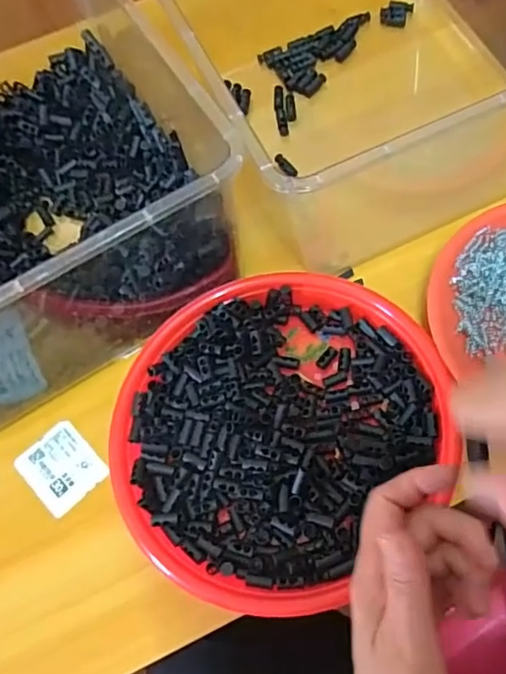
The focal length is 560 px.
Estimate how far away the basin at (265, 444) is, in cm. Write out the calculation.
Edges: (109, 444), (461, 444)
True size ≈ 25.7 cm
Size in the image = 461 − 109 = 352 px
Distance from the camera = focal length × true size / size in the image = 560 × 25.7 / 352 = 40.9 cm
